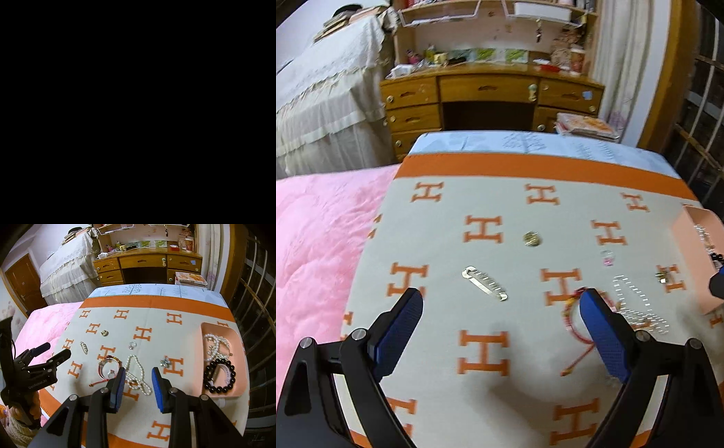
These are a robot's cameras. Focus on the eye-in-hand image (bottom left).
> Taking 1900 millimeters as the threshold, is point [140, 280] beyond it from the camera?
No
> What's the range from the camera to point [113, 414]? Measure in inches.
~7.4 inches
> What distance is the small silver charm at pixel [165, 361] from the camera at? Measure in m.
~0.237 meters
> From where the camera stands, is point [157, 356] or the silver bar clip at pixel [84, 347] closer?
Point [157, 356]
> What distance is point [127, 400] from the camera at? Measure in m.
~0.202 meters
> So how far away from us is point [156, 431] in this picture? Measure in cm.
~15.6 centimeters
